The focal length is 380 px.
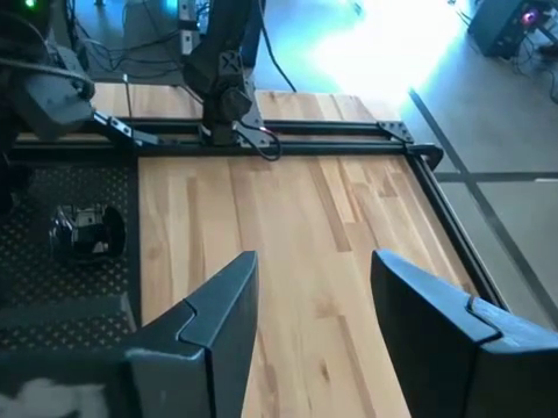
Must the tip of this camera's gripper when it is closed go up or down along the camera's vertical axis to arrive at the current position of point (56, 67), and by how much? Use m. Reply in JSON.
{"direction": "up", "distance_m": 0.159}

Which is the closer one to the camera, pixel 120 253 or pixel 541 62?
pixel 120 253

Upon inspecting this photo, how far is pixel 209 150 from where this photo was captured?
0.634 m

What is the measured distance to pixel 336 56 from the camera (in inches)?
105.60

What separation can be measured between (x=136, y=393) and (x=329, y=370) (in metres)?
0.471

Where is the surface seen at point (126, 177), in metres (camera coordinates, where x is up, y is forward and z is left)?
(0.048, 0.579, 0.231)

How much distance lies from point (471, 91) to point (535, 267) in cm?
149.7

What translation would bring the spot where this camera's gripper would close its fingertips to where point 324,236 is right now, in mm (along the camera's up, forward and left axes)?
(-24, 478, -58)

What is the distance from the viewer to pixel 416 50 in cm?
296.8

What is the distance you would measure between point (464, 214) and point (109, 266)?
184.1cm

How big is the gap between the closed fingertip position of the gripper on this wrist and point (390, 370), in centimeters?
43.1

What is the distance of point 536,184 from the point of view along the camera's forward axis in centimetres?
219.8

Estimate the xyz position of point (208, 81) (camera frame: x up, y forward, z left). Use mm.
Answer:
(176, 526, 97)

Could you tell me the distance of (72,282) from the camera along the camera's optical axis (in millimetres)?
467

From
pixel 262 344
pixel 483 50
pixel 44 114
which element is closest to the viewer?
pixel 44 114

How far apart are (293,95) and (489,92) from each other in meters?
2.590

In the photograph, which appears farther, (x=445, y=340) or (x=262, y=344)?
(x=262, y=344)

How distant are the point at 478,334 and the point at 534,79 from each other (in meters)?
3.787

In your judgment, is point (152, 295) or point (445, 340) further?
point (152, 295)

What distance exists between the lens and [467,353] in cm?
6.3

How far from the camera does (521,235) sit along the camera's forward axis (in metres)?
1.909

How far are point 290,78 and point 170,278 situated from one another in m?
2.097

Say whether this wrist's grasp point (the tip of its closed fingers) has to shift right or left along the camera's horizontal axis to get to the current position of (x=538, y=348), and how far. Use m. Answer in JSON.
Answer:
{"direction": "right", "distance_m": 0.022}

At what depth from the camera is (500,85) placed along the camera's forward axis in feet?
9.442

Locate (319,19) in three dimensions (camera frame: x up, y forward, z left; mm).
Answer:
(1512, 2992, -320)

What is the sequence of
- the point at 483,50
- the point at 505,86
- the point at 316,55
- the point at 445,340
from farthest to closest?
the point at 483,50
the point at 505,86
the point at 316,55
the point at 445,340

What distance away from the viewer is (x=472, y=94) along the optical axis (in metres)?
2.697
